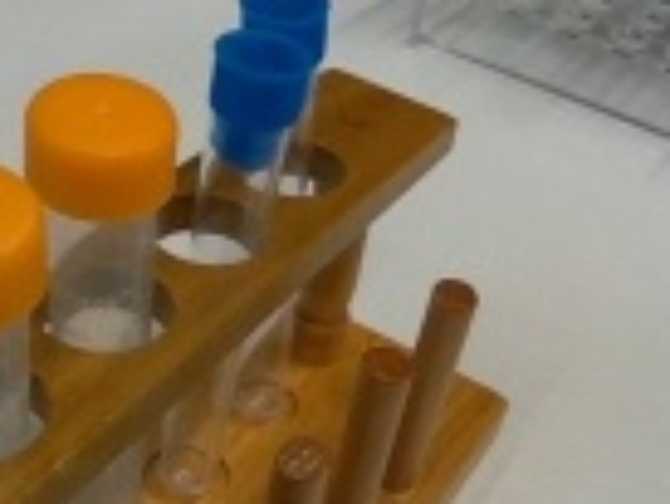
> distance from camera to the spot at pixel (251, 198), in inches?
The range from the camera to the spot at pixel (251, 198) is 7.3 in.
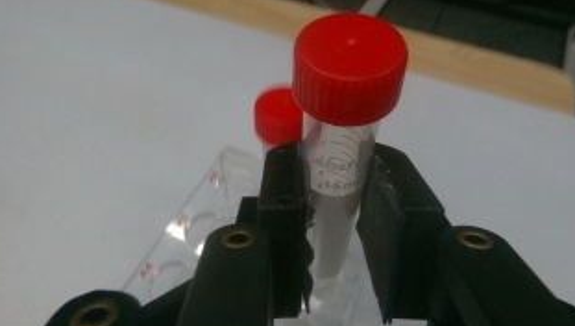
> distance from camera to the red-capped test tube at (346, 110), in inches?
The range from the camera to the red-capped test tube at (346, 110) is 2.7 in.
